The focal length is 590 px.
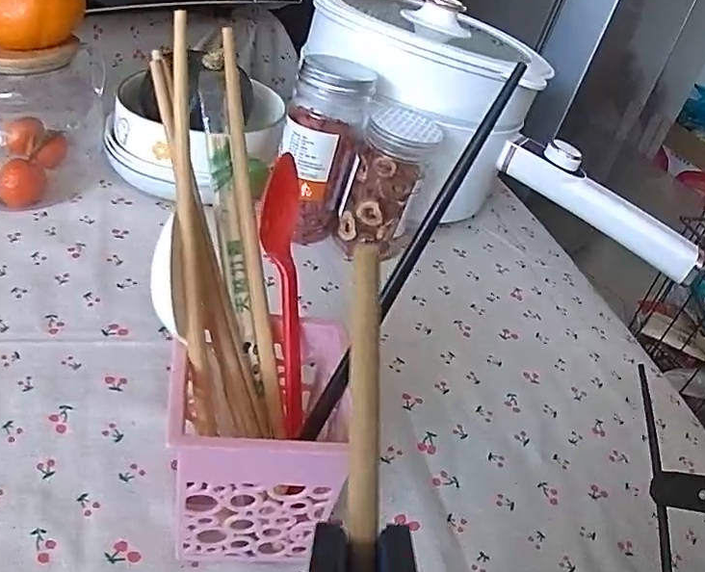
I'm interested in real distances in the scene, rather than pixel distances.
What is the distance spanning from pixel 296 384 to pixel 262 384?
15 millimetres

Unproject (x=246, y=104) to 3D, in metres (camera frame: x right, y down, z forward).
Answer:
(-0.092, -0.162, 0.500)

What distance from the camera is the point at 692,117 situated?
90.57 inches

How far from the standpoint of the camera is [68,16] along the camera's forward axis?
14.84 inches

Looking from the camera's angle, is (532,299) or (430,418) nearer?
(430,418)

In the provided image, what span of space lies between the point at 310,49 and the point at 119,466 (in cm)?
39.0

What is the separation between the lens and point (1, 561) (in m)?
0.221

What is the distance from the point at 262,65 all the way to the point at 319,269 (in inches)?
16.68

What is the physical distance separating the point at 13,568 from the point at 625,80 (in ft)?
3.100

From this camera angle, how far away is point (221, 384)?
9.46 inches

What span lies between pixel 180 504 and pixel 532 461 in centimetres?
24.0

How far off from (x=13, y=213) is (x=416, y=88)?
33.3 centimetres

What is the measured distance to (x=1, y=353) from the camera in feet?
1.028

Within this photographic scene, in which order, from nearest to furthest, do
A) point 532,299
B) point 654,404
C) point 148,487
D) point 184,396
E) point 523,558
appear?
1. point 184,396
2. point 148,487
3. point 523,558
4. point 654,404
5. point 532,299

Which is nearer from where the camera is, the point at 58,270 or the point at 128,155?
the point at 58,270

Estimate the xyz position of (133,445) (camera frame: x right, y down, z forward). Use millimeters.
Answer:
(-120, 83, 297)

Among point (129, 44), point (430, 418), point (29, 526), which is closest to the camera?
point (29, 526)

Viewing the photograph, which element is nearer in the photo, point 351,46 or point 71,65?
point 71,65

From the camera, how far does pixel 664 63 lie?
36.42 inches

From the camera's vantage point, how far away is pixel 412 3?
0.567m

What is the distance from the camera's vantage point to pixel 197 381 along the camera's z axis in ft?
0.757

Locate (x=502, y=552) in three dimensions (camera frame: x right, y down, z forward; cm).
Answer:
(8.6, 14.8, 30.3)

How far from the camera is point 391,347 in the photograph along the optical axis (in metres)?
0.419
